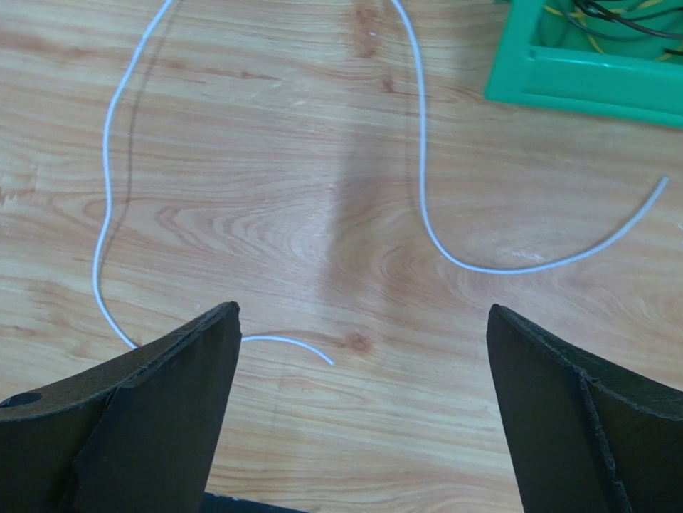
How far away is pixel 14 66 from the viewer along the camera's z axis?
0.862 feet

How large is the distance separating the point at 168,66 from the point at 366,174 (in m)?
0.121

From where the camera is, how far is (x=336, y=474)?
0.279 meters

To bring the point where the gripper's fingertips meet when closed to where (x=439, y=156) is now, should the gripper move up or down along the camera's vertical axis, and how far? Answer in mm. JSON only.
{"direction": "up", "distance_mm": 73}

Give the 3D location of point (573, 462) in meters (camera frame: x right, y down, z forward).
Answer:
(0.045, 0.040, 0.086)

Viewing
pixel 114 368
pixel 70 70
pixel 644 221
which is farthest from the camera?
pixel 70 70

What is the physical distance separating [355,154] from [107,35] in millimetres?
148

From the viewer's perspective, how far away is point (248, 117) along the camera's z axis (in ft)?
0.827

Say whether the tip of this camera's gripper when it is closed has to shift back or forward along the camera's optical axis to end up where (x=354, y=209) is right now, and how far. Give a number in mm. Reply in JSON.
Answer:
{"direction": "forward", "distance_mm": 104}

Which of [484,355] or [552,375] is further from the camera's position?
[484,355]

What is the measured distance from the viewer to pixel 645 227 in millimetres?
236

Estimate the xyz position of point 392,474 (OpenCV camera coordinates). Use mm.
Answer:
(31, 131, 275)

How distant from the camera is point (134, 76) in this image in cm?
25.6

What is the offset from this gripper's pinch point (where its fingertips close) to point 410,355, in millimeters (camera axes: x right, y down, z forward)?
(33, 36, 113)

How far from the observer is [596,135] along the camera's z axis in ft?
0.762

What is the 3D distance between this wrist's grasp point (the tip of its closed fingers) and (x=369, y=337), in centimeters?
11.8

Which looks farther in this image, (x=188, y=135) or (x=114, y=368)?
(x=188, y=135)

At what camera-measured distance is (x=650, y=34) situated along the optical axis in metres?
0.217

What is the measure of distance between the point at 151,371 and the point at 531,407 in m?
0.085

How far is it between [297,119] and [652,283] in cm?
21.2

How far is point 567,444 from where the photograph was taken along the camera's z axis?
8.8 cm

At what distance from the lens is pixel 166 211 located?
0.872 ft

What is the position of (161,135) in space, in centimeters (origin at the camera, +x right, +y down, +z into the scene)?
(-9.8, -6.6, 25.9)

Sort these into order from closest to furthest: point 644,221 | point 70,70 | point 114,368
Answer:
point 114,368 → point 644,221 → point 70,70

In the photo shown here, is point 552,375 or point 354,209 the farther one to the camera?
point 354,209

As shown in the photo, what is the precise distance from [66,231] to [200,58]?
0.126m

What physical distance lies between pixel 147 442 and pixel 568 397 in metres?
0.081
